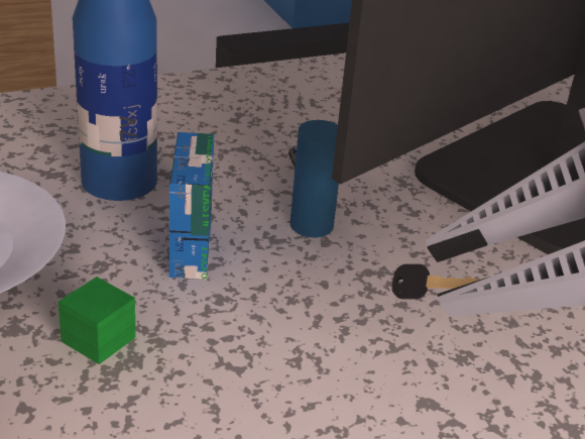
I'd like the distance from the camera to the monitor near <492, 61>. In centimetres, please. I'd say 66.8 centimetres.
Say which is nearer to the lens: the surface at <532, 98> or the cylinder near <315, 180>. Going with the cylinder near <315, 180>.
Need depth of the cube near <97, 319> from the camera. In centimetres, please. Approximately 59.4 centimetres.
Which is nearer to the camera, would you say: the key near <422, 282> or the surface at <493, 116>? I'd say the key near <422, 282>.
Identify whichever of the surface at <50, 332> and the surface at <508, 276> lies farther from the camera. The surface at <50, 332> is the farther one.
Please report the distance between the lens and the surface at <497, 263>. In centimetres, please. About 72.9 centimetres.
